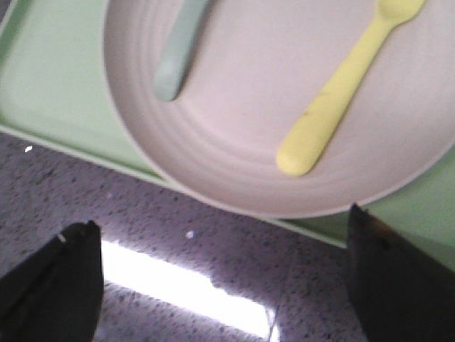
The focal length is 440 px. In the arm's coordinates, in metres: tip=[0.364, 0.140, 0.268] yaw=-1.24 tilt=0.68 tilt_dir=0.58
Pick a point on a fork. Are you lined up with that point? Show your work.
Fork: pixel (356, 61)
Going straight down, the gripper lands at: (273, 258)
Gap right in the image: about 0.058 m
Gap up in the image: about 0.111 m
Image right, in the arm's axes = (cos(yaw), sin(yaw)) = (cos(-1.24), sin(-1.24)) = (0.325, -0.946)
Image up, in the arm's axes = (-sin(yaw), cos(yaw)) = (0.946, 0.325)
Move = gap right * image right + gap up * image up = 0.058 * (0.325, -0.946) + 0.111 * (0.946, 0.325) = (0.124, -0.019) m
Target = tip + move = (0.364, 0.140) + (0.124, -0.019) = (0.488, 0.121) m
Distance to move = sqrt(0.124^2 + (-0.019)^2) = 0.125 m
Lined up (within 0.02 m)? 0.125 >= 0.02, so no
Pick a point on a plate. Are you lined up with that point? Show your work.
Plate: pixel (259, 106)
Going straight down, the gripper lands at: (273, 258)
Gap right in the image: about -0.001 m
Gap up in the image: about 0.091 m
Image right, in the arm's axes = (cos(yaw), sin(yaw)) = (cos(-1.24), sin(-1.24)) = (0.325, -0.946)
Image up, in the arm's axes = (-sin(yaw), cos(yaw)) = (0.946, 0.325)
Move = gap right * image right + gap up * image up = -0.001 * (0.325, -0.946) + 0.091 * (0.946, 0.325) = (0.086, 0.031) m
Target = tip + move = (0.364, 0.140) + (0.086, 0.031) = (0.450, 0.171) m
Distance to move = sqrt(0.086^2 + 0.031^2) = 0.091 m
Lined up (within 0.02 m)? 0.091 >= 0.02, so no
